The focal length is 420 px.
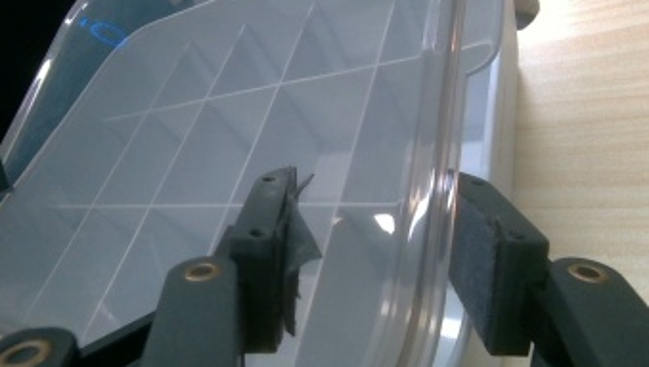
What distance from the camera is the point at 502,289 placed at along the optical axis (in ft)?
0.246

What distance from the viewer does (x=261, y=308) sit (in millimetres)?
76

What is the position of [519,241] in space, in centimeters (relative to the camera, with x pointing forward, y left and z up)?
(7.3, -3.4, -1.0)

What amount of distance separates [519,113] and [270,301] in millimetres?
197

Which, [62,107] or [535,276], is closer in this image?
[535,276]

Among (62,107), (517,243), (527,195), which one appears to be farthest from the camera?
(62,107)

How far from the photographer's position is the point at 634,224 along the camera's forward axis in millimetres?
169

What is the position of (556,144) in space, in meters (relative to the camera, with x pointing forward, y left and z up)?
(0.204, -0.115, 0.020)

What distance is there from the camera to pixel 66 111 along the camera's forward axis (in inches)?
11.83

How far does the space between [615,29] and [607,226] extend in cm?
12.1

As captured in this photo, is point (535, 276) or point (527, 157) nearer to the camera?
point (535, 276)

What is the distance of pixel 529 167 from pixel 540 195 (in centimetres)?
1.7

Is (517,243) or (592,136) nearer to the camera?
(517,243)

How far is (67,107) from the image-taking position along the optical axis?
0.989 ft

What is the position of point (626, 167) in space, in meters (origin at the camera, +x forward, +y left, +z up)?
(0.183, -0.135, 0.007)

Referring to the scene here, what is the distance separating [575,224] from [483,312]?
12.8cm

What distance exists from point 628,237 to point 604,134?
2.12 inches

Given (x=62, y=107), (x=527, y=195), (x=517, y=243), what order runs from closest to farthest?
(x=517, y=243)
(x=527, y=195)
(x=62, y=107)

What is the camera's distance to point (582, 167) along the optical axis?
7.55 inches

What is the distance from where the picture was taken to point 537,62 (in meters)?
0.236

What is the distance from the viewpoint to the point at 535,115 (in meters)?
0.218

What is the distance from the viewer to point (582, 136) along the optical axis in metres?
0.200
